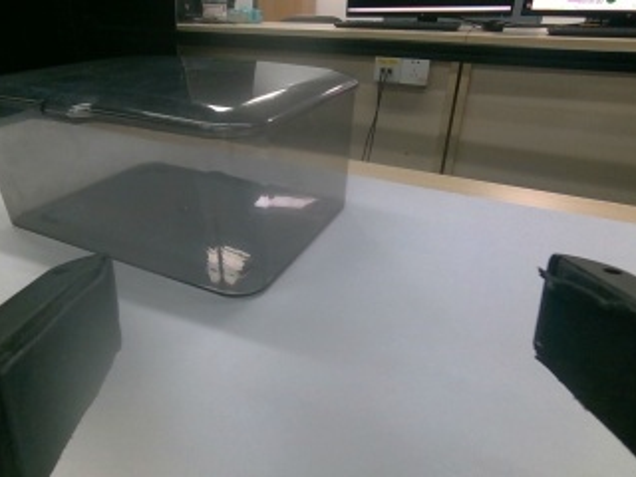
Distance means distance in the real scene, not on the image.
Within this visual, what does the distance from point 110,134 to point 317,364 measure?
16.4cm

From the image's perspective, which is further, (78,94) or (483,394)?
(78,94)

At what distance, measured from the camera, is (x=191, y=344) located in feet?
0.696

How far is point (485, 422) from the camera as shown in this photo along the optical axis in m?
0.181

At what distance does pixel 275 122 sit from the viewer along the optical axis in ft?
0.700

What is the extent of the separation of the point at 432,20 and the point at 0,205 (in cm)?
165.5

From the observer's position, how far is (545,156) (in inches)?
54.60

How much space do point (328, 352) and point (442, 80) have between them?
53.09 inches

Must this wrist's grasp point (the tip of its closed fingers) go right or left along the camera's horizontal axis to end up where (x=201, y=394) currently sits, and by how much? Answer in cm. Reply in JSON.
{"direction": "left", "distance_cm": 5.2}

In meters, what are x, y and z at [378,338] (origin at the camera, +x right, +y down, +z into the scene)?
(0.030, 0.051, 0.222)

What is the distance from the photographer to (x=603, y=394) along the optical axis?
0.076 m

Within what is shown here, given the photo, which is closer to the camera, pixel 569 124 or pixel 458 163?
pixel 569 124

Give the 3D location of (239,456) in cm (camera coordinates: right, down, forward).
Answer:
(-3.0, 8.3, 16.2)

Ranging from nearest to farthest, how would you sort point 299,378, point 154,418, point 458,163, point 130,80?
point 154,418 < point 299,378 < point 130,80 < point 458,163

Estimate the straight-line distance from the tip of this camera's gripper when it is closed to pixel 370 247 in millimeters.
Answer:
194

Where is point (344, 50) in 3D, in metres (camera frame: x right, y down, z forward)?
(0.084, -0.603, 1.391)

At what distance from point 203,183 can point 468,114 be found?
1.362 meters

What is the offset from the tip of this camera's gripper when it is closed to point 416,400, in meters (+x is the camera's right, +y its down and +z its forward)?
(0.041, 0.064, 0.077)

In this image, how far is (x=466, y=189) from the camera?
0.464m

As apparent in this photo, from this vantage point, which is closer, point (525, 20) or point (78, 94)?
point (78, 94)

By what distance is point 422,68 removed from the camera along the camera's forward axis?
1.363 meters

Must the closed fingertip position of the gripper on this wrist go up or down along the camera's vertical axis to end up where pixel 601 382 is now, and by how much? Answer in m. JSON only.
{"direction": "down", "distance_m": 0.018}

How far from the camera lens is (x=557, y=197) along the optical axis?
0.449 metres

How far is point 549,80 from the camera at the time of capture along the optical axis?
1.289 metres

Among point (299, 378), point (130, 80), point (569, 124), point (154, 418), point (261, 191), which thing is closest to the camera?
point (154, 418)

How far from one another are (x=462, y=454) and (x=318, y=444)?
55 millimetres

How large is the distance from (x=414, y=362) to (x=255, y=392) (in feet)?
0.251
